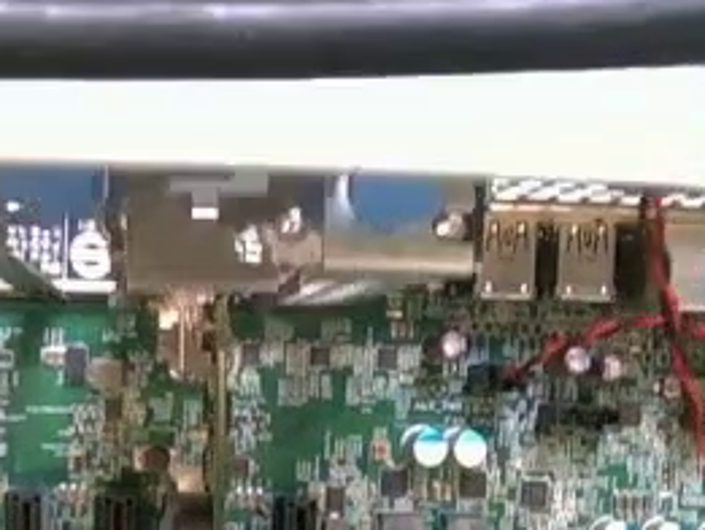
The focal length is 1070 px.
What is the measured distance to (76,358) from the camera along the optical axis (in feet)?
0.78

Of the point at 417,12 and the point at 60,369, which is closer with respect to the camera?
the point at 417,12

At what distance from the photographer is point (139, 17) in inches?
3.30

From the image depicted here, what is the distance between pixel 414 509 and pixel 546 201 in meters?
0.08

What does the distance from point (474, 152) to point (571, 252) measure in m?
0.15

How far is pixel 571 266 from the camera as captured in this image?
0.805 feet

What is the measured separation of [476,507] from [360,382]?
1.59 inches

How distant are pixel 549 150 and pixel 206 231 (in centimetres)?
5.1

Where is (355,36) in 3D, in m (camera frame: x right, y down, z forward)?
(0.000, -0.018, 0.088)

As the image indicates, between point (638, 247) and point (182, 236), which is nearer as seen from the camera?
point (182, 236)

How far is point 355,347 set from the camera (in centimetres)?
25.1

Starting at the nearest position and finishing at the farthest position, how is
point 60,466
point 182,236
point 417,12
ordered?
point 417,12
point 182,236
point 60,466

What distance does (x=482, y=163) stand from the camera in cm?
9.9

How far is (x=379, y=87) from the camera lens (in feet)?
0.32

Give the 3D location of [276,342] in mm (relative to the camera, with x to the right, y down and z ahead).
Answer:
(-18, 18, 248)

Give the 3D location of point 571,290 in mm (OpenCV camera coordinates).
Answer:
(47, 6, 245)

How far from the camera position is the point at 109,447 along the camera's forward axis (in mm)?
238

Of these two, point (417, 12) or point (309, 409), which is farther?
point (309, 409)

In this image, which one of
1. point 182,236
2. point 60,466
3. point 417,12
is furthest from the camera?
point 60,466

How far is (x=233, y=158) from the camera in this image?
0.311ft

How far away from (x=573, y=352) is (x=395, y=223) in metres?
0.12

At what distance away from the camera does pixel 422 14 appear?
0.293 feet

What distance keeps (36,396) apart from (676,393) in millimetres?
150
